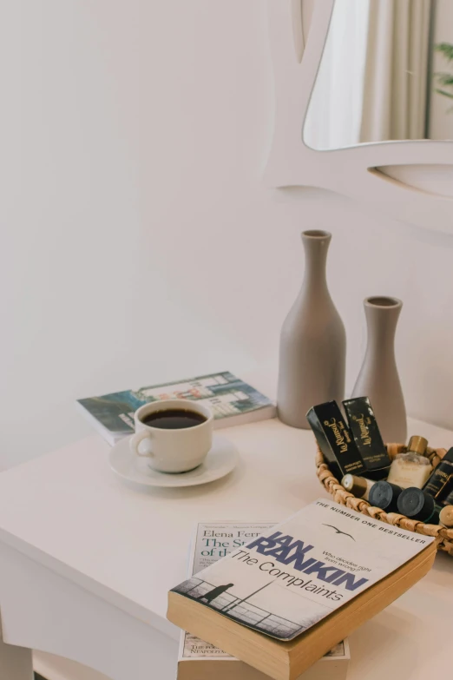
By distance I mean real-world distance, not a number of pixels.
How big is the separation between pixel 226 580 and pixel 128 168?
1024 mm

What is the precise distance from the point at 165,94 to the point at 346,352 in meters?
0.58

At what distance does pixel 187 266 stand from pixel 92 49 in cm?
47

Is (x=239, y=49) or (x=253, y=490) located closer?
(x=253, y=490)

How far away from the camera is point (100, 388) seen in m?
1.69

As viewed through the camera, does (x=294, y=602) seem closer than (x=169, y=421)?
Yes

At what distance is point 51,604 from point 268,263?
2.24 feet

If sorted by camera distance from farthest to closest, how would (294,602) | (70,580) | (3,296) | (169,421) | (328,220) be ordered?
(3,296)
(328,220)
(169,421)
(70,580)
(294,602)

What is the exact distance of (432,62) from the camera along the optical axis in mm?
971

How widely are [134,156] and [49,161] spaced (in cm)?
29

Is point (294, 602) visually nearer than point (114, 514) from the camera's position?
Yes

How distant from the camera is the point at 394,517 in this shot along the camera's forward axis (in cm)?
74

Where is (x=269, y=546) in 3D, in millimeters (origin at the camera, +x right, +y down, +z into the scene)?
(38, 184, 683)

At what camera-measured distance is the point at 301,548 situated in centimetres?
68

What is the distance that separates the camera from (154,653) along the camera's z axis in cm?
72

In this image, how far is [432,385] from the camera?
1103 millimetres

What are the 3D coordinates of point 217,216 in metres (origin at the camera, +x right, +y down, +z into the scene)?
(-0.02, -0.22, 1.35)

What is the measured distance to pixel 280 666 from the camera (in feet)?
1.81

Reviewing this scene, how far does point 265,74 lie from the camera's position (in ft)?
3.96

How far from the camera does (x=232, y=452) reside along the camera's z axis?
0.97m

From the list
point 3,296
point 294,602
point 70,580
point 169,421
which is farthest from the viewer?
point 3,296

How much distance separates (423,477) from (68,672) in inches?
42.8

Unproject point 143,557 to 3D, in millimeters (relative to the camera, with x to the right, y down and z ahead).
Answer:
(-83, 218, 767)
